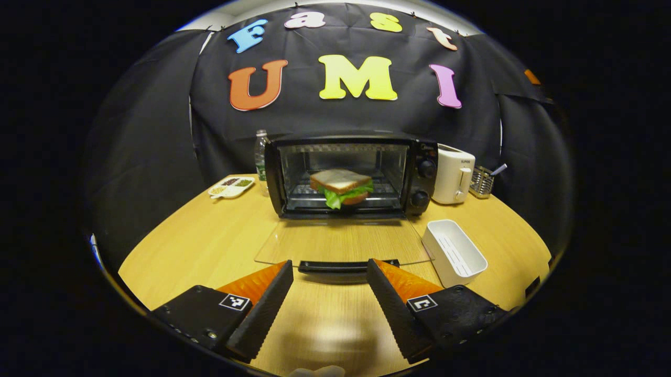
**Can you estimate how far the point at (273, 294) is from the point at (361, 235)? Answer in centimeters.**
About 23.4 centimetres

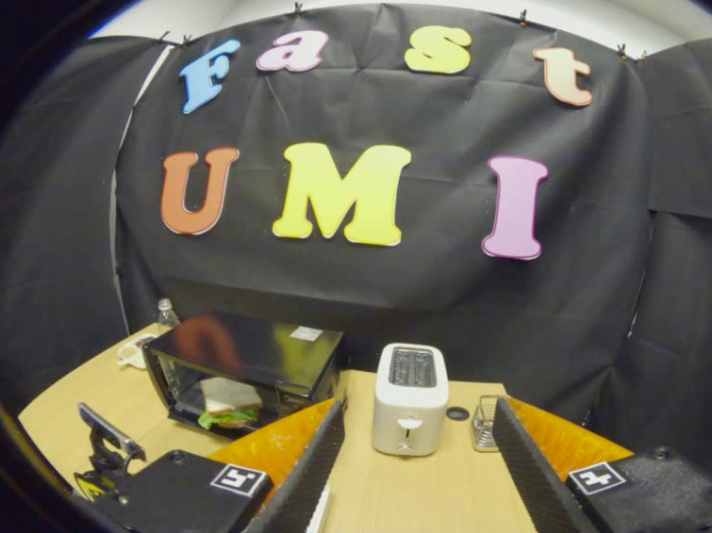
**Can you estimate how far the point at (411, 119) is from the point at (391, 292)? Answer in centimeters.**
About 53.4 centimetres

